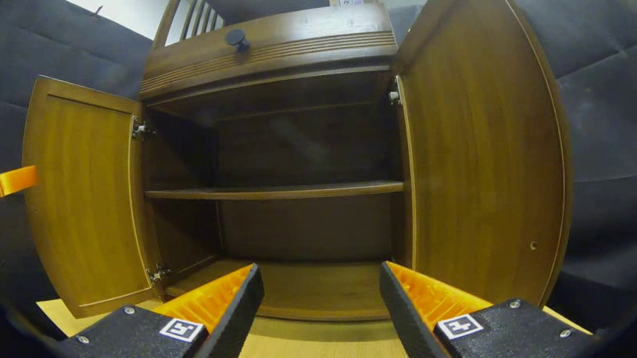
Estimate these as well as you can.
| pixel of the shelf | (276, 191) |
